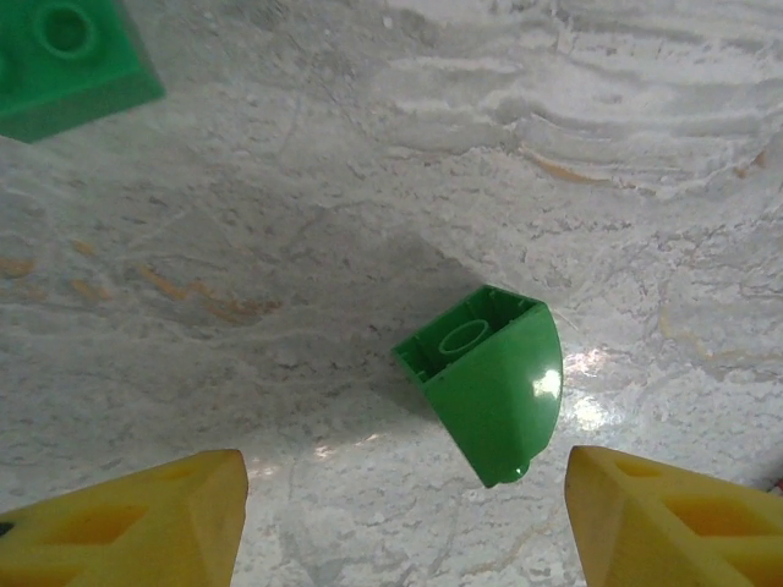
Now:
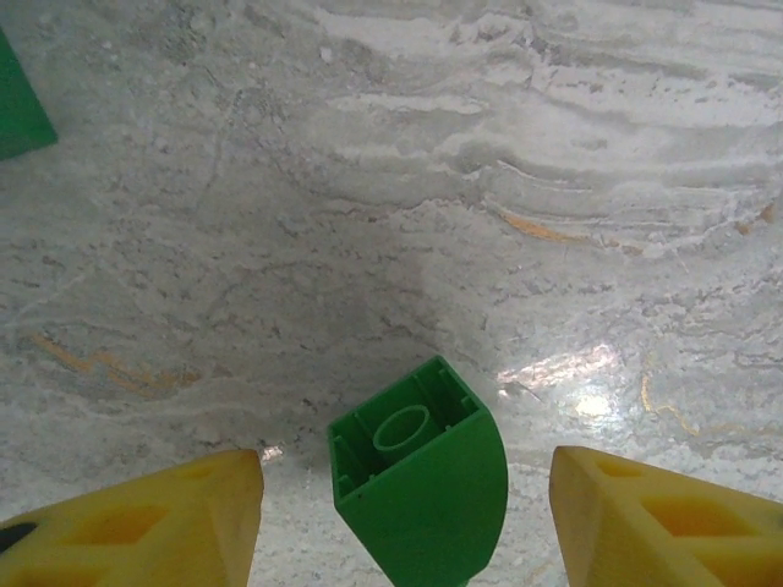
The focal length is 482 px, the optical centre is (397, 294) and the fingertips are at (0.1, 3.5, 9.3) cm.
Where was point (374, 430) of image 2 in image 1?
[438, 342]
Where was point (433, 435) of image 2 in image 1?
[496, 331]
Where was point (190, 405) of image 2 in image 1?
[271, 330]
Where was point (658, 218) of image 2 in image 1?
[668, 163]
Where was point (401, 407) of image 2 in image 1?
[461, 323]
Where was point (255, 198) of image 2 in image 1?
[329, 145]
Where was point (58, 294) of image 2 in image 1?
[160, 230]
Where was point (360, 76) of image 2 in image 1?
[416, 41]
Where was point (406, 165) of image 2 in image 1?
[455, 117]
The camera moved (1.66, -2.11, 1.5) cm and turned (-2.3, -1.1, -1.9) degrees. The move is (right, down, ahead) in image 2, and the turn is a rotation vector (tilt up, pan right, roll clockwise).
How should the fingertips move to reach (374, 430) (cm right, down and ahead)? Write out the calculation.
Same point in image 1: (438, 342)
Lens distortion: small
With the camera's turn undone = (438, 342) rotated by (2.3, 1.1, 1.9) degrees = (446, 324)
Parallax in y = 324 - 430 = -106 px
Pixels from centre = 324 - 294 = 30 px
Depth = (focal length * move down - pixels from centre * move ahead) / parallax = (482 * (-2.11) - 30 * 1.5) / (-106) = (-1017.02 - 45) / (-106) = -1062.02 / (-106) = 10.0 cm
Right of the camera = (x - centre x) * depth / focal length = (374 - 397) * 10.0 / 482 = -0.5 cm
Down from the camera = (y - centre y) * depth / focal length = (430 - 294) * 10.0 / 482 = 2.8 cm
From the fingertips = (right, down, depth) - fingertips = (-0.5, 2.8, 10.0) - (0.1, 3.5, 9.3) = (-0.6, -0.7, 0.7) cm
Would closing now pinch that exact spot? maybe
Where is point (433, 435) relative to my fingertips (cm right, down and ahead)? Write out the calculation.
Same point in image 1: (496, 331)
Lens distortion: small
With the camera's turn undone = (496, 331) rotated by (2.3, 1.1, 1.9) degrees = (504, 315)
Parallax in y = 315 - 435 = -120 px
Pixels from centre = 315 - 294 = 21 px
Depth = (focal length * move down - pixels from centre * move ahead) / parallax = (482 * (-2.11) - 21 * 1.5) / (-120) = (-1017.02 - 31.5) / (-120) = -1048.52 / (-120) = 8.7 cm
Right of the camera = (x - centre x) * depth / focal length = (433 - 397) * 8.7 / 482 = 0.6 cm
Down from the camera = (y - centre y) * depth / focal length = (435 - 294) * 8.7 / 482 = 2.5 cm
From the fingertips = (right, down, depth) - fingertips = (0.6, 2.5, 8.7) - (0.1, 3.5, 9.3) = (0.5, -1.0, -0.6) cm
Would closing now pinch that exact spot? maybe
